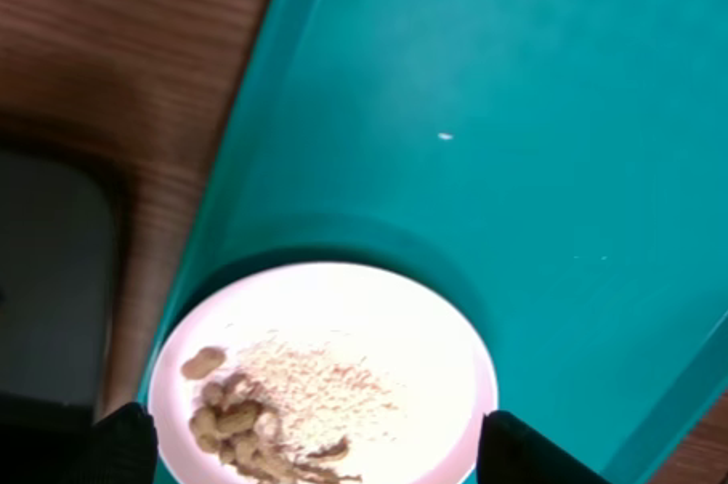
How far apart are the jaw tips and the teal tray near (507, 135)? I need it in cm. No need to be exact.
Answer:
About 19 cm
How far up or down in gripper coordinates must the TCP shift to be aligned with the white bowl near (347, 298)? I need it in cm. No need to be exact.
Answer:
Down 7 cm
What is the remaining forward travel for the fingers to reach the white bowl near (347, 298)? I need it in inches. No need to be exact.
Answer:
About 6 in
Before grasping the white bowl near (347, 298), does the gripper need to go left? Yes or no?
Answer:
No
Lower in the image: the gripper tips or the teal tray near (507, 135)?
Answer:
The gripper tips
